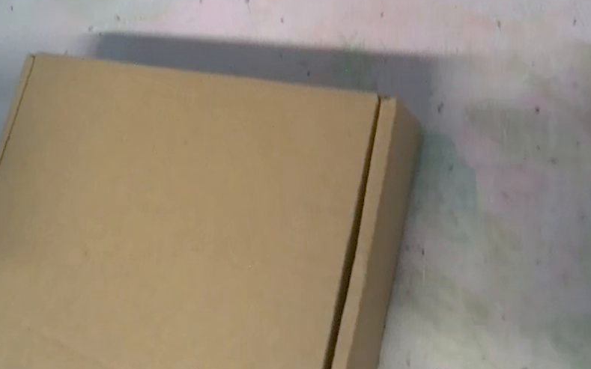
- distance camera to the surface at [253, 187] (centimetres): 19.4
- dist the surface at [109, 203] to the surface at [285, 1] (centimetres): 12.3
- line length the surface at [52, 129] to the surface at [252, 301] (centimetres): 13.7
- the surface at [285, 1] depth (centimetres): 25.2
